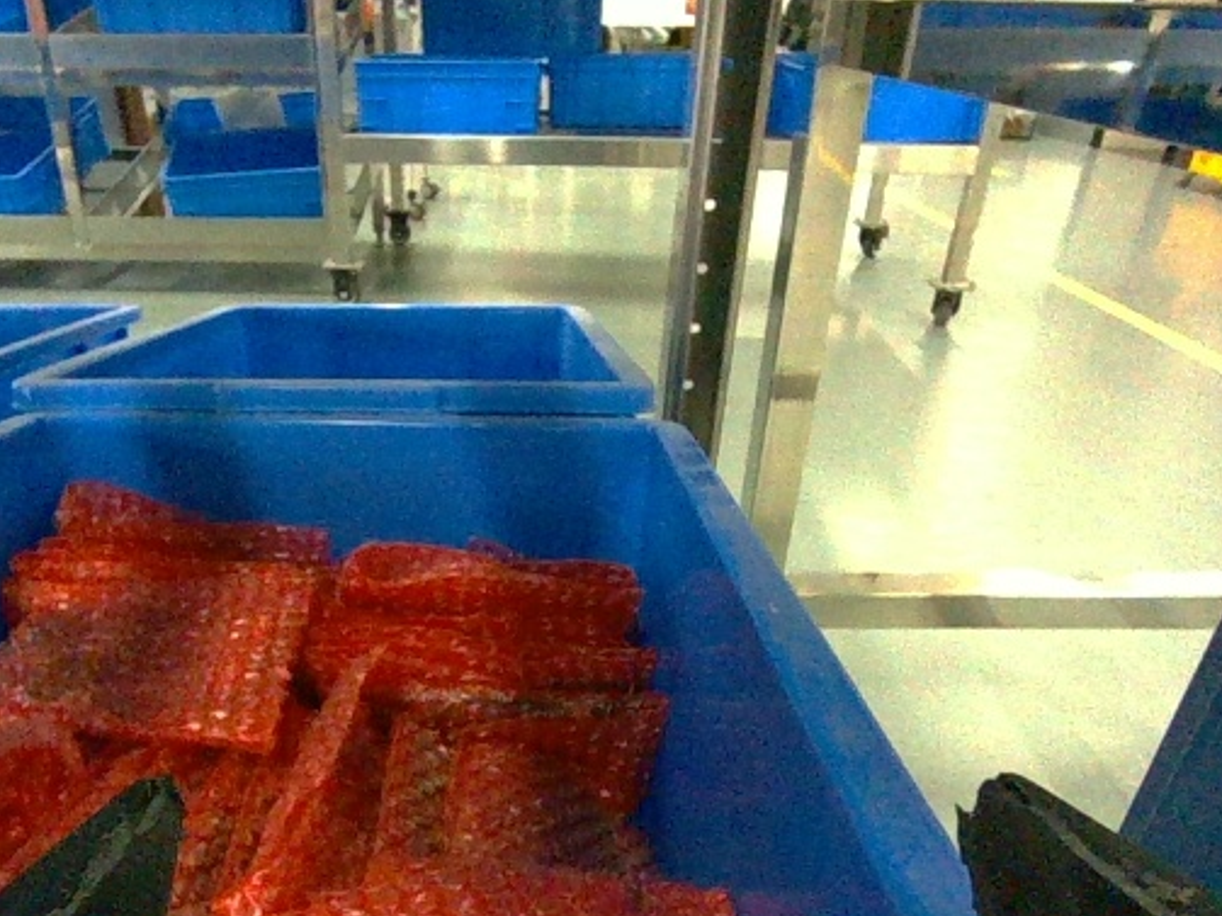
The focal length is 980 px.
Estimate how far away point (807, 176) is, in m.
0.694
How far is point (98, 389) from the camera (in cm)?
51.8
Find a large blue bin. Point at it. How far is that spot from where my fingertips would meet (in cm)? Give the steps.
Where the fingertips would meet: at (566, 802), depth ≈ 10.1 cm
Large blue bin: at (312, 358), depth ≈ 95.3 cm
Forward = object depth - fingertip depth = 95.3 - 10.1 = 85.2 cm
Right of the fingertips ≈ -17.3 cm
Down from the fingertips ≈ -24.2 cm
Straight-line distance = √(forward² + right² + down²) = √(85.2² + (-17.3)² + (-24.2)²) = 90.2 cm
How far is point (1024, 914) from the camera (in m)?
0.091
